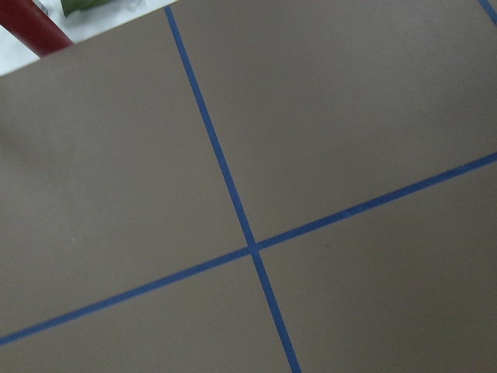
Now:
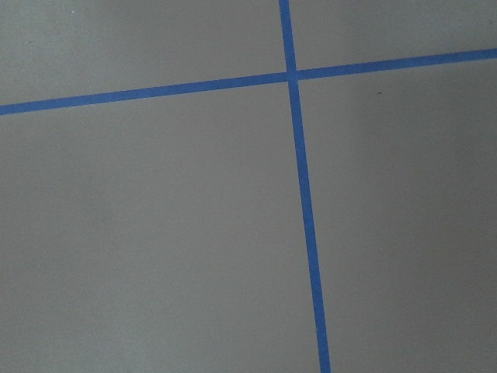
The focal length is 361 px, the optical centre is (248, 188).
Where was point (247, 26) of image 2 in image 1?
[208, 216]
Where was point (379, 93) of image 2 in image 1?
[328, 245]
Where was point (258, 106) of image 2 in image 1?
[231, 280]
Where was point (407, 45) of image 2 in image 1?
[339, 201]
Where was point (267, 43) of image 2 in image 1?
[227, 226]
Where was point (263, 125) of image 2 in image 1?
[239, 296]
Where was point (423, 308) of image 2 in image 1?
out of view
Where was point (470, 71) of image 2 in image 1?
[399, 208]
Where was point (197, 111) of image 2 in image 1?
[182, 296]
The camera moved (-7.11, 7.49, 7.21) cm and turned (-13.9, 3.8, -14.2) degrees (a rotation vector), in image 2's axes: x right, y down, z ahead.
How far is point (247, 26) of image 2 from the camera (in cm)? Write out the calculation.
In image 1: (208, 216)
Lens distortion: small
Corrected for the turn = (208, 216) rotated by (13.9, -3.8, 14.2) degrees = (188, 114)
Parallax in y = 114 - 26 = 88 px
Pixels from centre = 114 - 188 = -74 px
Depth = (focal length * move down - pixels from centre * move ahead) / parallax = (361 * 7.49 - (-74) * 7.21) / 88 = (2703.89 - (-533.54)) / 88 = 3237.43 / 88 = 36.8 cm
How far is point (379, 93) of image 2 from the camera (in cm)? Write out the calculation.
In image 1: (328, 245)
Lens distortion: small
Corrected for the turn = (328, 245) rotated by (13.9, -3.8, 14.2) degrees = (297, 172)
Parallax in x = 297 - 379 = -82 px
Pixels from centre = 297 - 248 = 49 px
Depth = (focal length * move right - pixels from centre * move ahead) / parallax = (361 * (-7.11) - 49 * 7.21) / (-82) = (-2566.71 - 353.29) / (-82) = -2920 / (-82) = 35.6 cm
